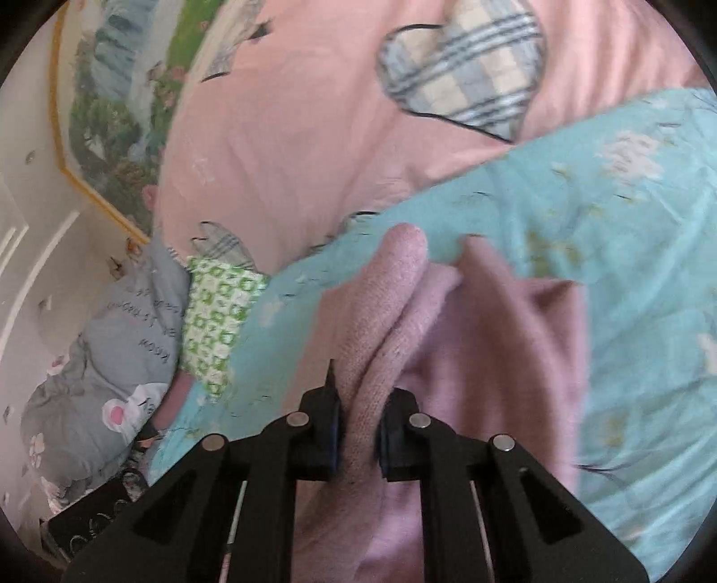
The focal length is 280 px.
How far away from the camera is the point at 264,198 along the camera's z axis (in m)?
0.399

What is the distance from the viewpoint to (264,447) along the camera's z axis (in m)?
0.067

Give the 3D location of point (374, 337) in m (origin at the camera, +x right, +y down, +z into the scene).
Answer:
(0.007, 0.015, 0.106)

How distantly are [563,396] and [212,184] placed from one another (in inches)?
20.72

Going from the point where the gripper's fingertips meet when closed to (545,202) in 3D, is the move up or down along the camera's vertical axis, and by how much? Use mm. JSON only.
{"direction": "up", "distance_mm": 116}

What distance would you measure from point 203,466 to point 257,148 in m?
0.378

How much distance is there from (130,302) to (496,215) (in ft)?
2.910

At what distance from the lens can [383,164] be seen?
1.023 feet

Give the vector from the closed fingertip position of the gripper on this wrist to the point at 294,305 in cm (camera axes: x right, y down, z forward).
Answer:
(-10.4, -2.5, 32.3)

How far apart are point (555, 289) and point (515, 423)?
9.0 centimetres

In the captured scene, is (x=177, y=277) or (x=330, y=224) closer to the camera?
(x=330, y=224)

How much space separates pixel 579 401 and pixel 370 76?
13.17 inches

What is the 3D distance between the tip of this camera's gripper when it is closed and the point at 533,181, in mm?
221

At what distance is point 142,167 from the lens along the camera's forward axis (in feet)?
2.358

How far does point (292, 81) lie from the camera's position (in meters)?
0.239

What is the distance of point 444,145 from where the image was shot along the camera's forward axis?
269 millimetres

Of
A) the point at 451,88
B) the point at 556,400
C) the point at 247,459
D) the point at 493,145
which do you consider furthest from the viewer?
the point at 493,145

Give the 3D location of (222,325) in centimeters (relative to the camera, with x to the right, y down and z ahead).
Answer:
(-32.7, 6.8, 62.4)

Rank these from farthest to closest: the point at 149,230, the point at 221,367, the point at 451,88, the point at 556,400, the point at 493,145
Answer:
1. the point at 149,230
2. the point at 221,367
3. the point at 493,145
4. the point at 451,88
5. the point at 556,400

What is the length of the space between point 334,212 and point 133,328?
0.645 metres

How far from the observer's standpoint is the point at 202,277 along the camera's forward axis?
0.644m

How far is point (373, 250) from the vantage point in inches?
13.41

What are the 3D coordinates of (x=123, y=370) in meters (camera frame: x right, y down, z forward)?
(-0.616, 0.191, 0.523)

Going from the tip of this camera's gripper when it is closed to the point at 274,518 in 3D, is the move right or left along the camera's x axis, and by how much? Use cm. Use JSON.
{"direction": "left", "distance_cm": 1.9}

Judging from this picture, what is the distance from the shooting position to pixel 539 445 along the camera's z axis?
10.5 centimetres

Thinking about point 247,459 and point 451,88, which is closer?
point 247,459

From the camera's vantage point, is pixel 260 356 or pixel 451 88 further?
pixel 260 356
